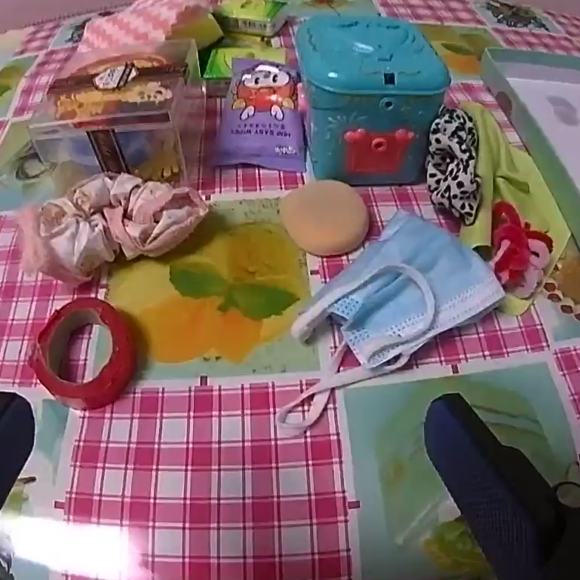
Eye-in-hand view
Question: Which side of the red tape roll, left or right, should a spoon go if it must sit between the red tape roll and the blue face mask in the picture? Answer in JSON.
Answer: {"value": "right"}

Question: Suppose a tracker confused the two and placed the blue face mask at the red tape roll's location. In the image, is its error toward the left or right? Answer in JSON.
Answer: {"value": "left"}

Question: In standard image coordinates, where y grows downward, which of the blue face mask or the red tape roll has the larger y value? Answer in JSON.
Answer: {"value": "the red tape roll"}

Question: With 12 o'clock as straight ahead, which is closer to the direction of the pink scrunchie for a viewer in front of the camera looking back at it: 9 o'clock or 3 o'clock? Answer in JSON.
Answer: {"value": "3 o'clock"}

